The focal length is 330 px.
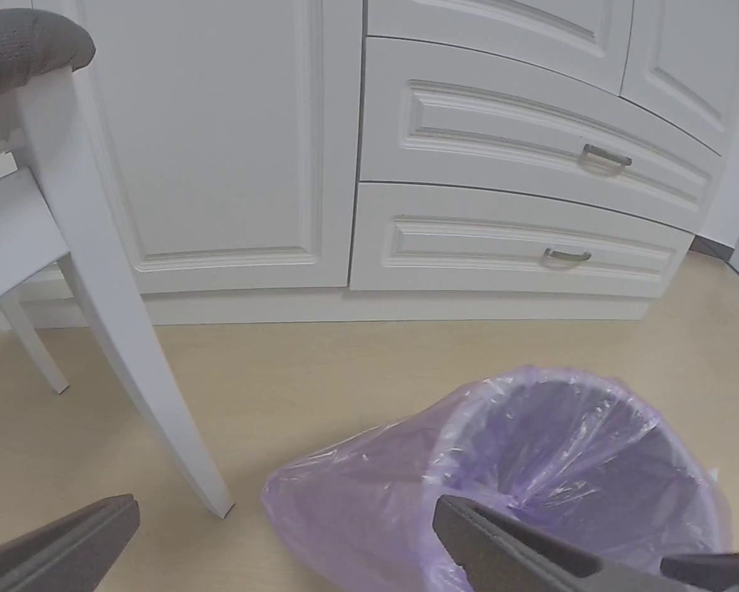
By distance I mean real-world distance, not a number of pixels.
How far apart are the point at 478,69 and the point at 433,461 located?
0.447 metres

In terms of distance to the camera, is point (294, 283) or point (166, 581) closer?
point (166, 581)

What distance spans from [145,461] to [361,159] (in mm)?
498

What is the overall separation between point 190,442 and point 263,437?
0.203 metres

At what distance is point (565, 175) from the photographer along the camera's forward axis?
1.615 feet

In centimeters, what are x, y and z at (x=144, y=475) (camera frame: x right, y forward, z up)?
(-27.8, 30.9, -22.8)

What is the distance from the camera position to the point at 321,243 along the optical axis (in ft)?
1.624

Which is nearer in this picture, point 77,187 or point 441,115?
point 77,187

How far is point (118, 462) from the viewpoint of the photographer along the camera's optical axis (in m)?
0.312

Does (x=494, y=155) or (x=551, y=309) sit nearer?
(x=494, y=155)

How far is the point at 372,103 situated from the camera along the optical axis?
1.274 ft

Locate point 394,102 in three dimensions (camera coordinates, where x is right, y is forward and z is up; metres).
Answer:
(0.040, 0.393, 0.242)

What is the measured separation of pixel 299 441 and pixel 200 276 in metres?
0.303

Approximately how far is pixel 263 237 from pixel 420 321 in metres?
0.335

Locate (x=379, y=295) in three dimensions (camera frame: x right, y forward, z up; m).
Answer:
(0.018, 0.582, 0.002)

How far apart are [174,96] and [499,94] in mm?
411

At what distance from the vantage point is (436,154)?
444 millimetres

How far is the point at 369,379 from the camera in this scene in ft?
1.670

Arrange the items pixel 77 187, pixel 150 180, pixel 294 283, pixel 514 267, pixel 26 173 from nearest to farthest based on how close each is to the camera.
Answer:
pixel 26 173, pixel 77 187, pixel 150 180, pixel 294 283, pixel 514 267

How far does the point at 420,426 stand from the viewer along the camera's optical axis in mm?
197

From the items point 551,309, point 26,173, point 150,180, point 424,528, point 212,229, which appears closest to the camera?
point 26,173

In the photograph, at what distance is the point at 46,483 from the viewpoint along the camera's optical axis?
253mm

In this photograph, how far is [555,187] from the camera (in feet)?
1.648
